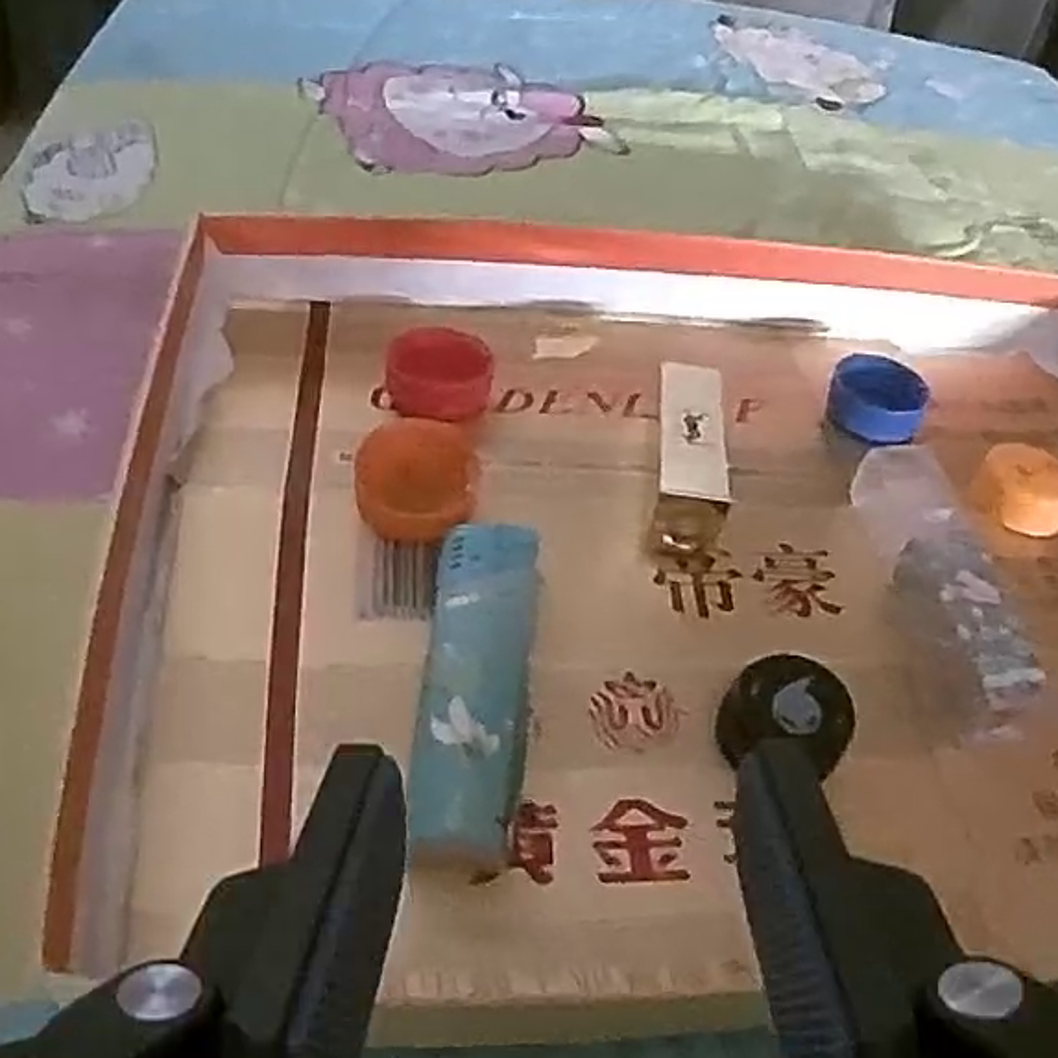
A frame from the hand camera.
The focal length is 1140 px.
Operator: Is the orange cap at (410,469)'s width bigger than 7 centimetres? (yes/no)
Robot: no
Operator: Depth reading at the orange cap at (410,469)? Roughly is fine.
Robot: 27 centimetres
